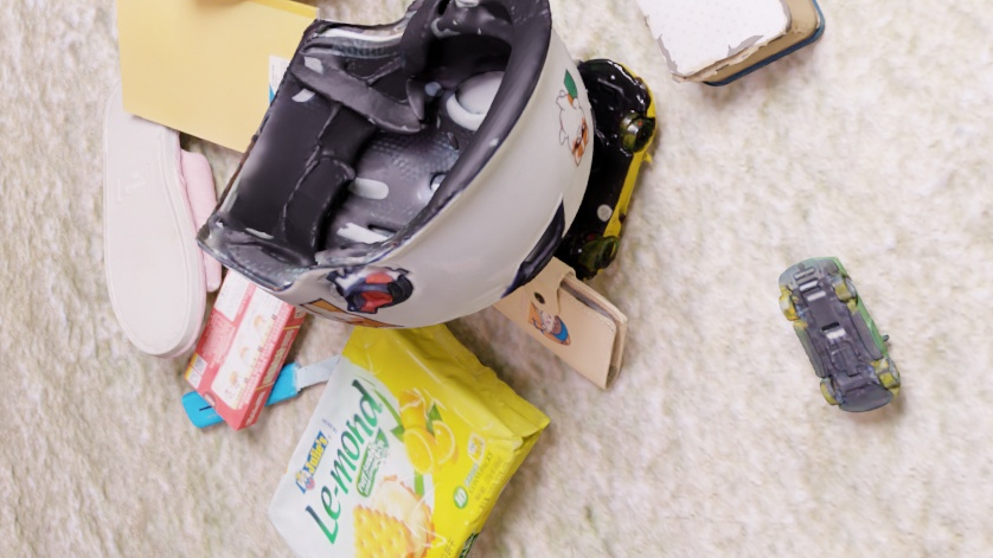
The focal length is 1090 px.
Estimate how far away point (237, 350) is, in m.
0.895
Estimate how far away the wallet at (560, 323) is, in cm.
73.5
